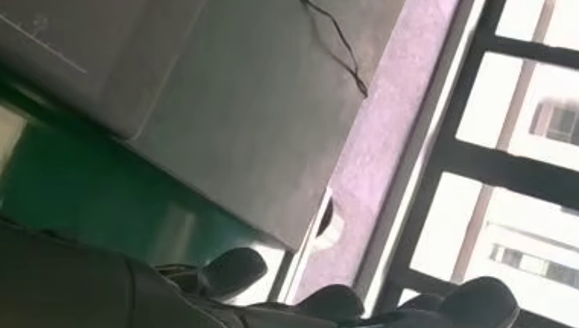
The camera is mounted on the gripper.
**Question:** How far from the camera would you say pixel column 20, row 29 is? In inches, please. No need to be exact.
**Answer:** 12 in or so.

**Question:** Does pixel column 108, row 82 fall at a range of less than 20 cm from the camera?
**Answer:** no

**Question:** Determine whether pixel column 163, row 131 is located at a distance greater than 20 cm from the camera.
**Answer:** yes

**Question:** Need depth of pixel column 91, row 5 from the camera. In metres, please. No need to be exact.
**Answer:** I'd say 0.34 m.

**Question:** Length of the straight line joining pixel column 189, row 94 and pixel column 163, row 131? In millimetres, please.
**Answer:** Best guess: 32 mm.

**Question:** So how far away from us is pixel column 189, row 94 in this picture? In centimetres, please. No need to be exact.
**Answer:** 46 cm from the camera.

